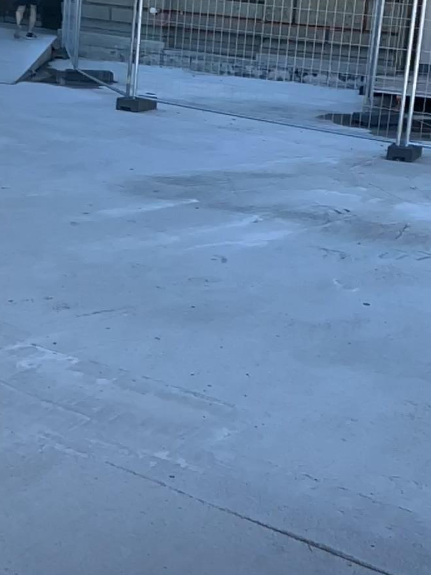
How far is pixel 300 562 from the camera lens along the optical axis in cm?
264

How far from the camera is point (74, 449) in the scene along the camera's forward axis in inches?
124

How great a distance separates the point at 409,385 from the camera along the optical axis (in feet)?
12.9

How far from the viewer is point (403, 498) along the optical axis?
3.03 m

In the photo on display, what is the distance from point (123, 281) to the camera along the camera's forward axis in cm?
492

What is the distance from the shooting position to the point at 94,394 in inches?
141

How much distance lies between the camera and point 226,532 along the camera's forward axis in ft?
9.01

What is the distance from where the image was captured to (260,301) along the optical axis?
15.7ft

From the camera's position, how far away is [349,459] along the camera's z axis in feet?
10.7
